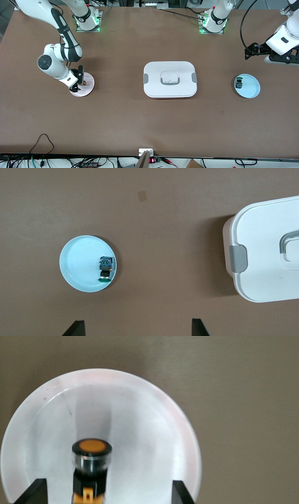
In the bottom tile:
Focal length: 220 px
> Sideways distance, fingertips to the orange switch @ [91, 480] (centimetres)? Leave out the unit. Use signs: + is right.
-1.7
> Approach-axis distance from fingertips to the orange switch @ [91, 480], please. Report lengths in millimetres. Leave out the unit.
11
